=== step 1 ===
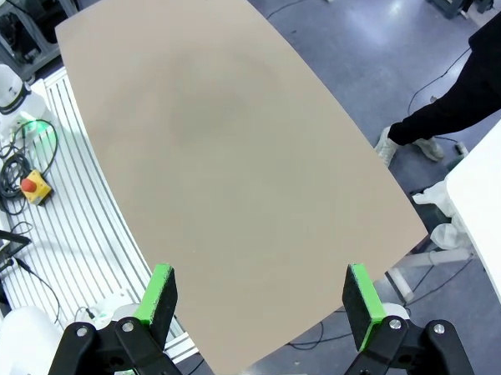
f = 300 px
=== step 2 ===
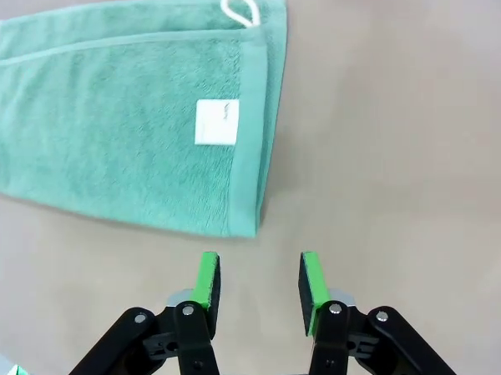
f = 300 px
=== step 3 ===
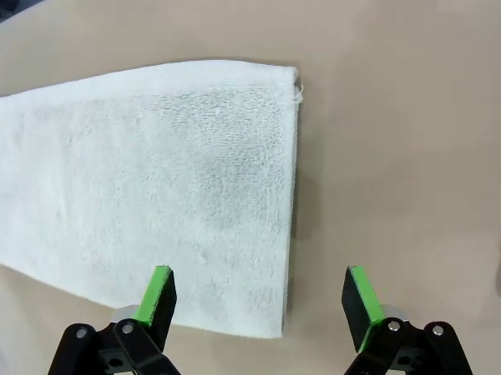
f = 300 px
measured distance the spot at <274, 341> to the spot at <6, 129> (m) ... 0.3
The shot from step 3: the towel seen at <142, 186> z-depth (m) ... 0.2
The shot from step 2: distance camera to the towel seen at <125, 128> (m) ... 0.2
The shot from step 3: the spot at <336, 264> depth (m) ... 0.2
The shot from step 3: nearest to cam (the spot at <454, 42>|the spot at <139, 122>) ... spot at <454, 42>
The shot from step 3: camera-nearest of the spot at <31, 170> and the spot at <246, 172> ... spot at <246, 172>
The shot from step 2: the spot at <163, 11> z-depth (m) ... 0.2
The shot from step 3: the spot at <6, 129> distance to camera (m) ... 0.2
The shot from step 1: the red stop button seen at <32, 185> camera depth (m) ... 0.7
